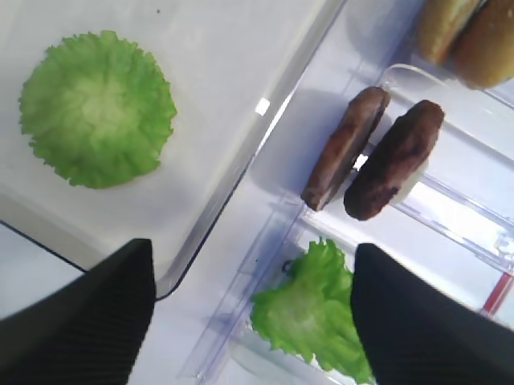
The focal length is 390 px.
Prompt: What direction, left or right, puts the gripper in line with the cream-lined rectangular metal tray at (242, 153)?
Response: left

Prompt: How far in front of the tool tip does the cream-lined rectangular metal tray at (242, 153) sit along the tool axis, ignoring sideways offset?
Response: 19.5 centimeters

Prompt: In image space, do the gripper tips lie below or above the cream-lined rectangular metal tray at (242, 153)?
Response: below

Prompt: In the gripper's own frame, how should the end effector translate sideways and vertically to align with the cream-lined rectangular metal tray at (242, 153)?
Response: left: 1.2 centimeters, down: 2.7 centimeters

